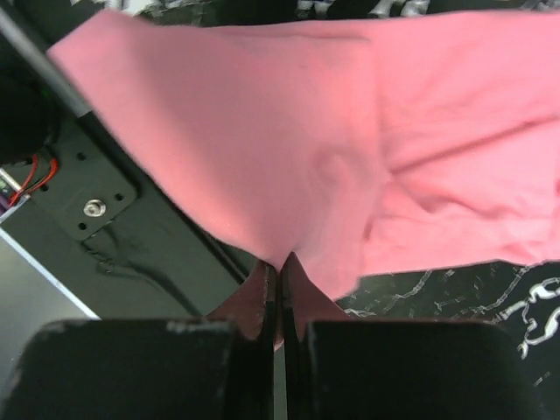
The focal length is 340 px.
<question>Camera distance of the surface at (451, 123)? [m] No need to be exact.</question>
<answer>0.27 m.</answer>
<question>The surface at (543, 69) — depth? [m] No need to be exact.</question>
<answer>0.26 m.</answer>
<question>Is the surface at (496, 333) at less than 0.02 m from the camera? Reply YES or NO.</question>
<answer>NO.</answer>
